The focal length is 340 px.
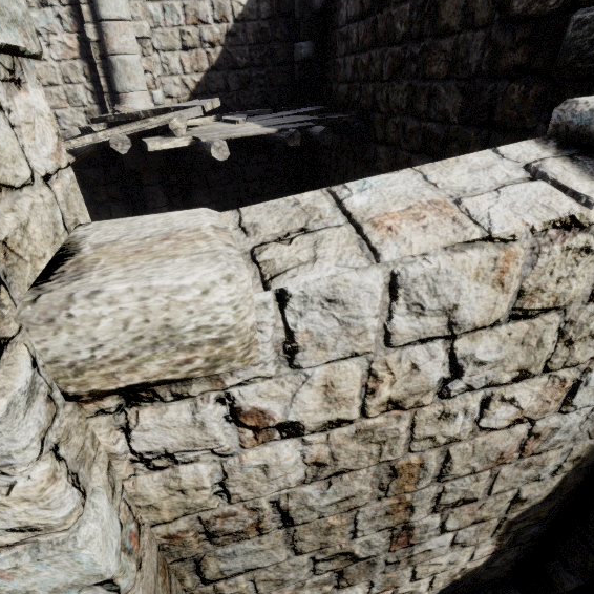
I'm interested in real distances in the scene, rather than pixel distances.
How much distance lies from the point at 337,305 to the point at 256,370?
0.45 m

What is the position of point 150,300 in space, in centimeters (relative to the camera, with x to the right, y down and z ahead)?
(-48, 1, 107)

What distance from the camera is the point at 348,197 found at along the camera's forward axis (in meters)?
1.65

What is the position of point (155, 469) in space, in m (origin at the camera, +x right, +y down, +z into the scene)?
(-0.69, 0.84, 1.62)

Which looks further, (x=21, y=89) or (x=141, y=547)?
(x=141, y=547)

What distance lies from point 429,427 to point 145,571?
5.57 feet

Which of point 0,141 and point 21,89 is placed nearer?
point 0,141

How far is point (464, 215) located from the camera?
1476 millimetres

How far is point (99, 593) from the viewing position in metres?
1.41

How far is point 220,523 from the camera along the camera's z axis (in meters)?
2.02

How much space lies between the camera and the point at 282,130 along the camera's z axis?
217 inches

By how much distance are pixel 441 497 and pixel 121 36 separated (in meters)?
9.95

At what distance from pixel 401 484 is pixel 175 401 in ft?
5.70

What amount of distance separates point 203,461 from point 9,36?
1.93m

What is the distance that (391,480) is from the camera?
2.27 meters

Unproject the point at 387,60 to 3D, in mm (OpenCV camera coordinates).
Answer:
(1453, -3823, 5425)

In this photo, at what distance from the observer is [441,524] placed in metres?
2.89

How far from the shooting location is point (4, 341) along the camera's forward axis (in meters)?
0.93

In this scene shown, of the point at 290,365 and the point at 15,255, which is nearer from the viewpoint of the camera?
the point at 15,255

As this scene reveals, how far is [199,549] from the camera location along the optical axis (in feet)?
6.94

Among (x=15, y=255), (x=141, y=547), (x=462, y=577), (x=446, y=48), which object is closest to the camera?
(x=15, y=255)

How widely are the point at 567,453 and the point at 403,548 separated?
155 cm

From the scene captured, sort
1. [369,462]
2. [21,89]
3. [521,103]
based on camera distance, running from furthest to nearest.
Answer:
[521,103]
[369,462]
[21,89]
